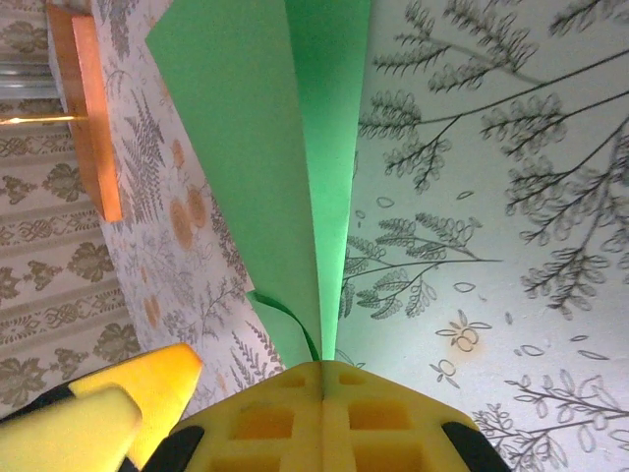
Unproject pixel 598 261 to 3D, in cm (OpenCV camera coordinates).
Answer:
(6.2, 0.6, 8.4)

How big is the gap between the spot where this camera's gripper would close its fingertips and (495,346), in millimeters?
53

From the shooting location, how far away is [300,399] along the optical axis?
0.072 meters

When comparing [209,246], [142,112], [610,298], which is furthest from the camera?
[142,112]

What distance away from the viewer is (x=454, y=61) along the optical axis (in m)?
0.099

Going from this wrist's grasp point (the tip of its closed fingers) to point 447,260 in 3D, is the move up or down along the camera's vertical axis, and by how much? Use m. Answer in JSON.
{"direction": "up", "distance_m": 0.028}

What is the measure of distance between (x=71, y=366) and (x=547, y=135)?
2.267ft

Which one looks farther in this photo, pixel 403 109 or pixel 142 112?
pixel 142 112

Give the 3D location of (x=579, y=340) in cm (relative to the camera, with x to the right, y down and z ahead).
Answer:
(6.3, 2.5, 9.1)

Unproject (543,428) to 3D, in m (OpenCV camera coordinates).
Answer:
(0.062, 0.053, 0.104)

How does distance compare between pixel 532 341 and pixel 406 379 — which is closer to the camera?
pixel 532 341

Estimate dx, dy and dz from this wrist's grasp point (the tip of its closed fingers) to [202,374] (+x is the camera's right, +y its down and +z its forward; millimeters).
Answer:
(-105, 90, 255)

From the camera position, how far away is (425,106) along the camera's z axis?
0.108m

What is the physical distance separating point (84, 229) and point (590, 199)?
28.09 inches

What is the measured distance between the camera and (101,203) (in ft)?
1.420

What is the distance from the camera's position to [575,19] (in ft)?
0.253

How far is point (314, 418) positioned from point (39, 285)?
675 millimetres

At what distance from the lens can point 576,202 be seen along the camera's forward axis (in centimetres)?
8.5

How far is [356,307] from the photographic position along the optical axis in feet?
0.505

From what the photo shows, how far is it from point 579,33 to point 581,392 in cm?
8.2

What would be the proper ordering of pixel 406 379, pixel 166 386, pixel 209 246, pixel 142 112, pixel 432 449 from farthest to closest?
1. pixel 142 112
2. pixel 209 246
3. pixel 166 386
4. pixel 406 379
5. pixel 432 449

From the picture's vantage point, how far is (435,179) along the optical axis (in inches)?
4.39

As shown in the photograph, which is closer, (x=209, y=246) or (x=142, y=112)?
(x=209, y=246)

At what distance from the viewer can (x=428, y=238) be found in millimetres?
118

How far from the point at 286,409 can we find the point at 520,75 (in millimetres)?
88

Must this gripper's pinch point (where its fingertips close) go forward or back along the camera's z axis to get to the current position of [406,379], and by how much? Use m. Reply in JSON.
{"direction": "forward", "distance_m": 0.048}
